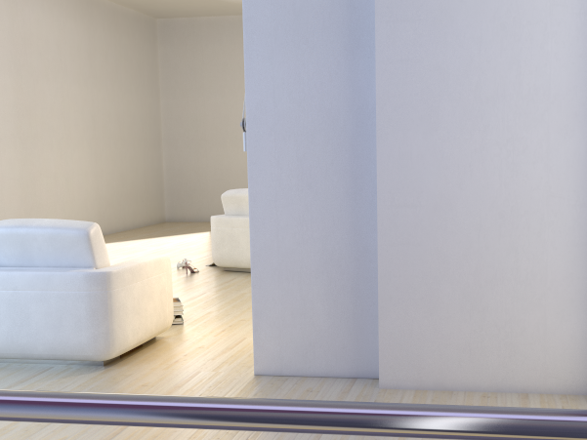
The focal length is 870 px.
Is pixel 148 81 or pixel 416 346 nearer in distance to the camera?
pixel 416 346

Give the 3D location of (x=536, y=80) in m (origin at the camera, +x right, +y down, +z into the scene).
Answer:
(1.16, -0.67, 4.12)

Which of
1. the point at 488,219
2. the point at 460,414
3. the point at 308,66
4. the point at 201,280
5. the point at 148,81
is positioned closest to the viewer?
the point at 460,414

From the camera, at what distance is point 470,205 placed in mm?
4235

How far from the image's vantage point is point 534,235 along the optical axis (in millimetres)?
4172

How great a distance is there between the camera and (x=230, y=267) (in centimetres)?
901

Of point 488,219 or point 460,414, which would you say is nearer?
point 460,414

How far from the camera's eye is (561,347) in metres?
4.18

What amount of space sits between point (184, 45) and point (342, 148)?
11.6 meters

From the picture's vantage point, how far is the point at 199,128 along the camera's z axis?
616 inches

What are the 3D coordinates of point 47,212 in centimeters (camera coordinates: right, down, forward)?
(-329, -10, 1188)

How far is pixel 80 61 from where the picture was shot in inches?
507

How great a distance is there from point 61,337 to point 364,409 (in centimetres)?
416

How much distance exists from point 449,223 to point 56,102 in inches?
355

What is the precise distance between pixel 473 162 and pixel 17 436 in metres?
2.46

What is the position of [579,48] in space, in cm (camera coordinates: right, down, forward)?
(135, -81, 406)

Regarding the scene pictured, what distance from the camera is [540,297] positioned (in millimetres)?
4189

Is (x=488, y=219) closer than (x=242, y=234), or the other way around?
(x=488, y=219)

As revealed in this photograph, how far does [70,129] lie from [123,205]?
1990 millimetres

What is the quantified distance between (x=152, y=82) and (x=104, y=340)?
1100cm

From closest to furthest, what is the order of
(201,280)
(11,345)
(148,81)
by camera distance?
(11,345), (201,280), (148,81)

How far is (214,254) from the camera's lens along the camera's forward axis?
9.04 metres

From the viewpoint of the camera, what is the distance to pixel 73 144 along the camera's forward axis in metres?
12.6
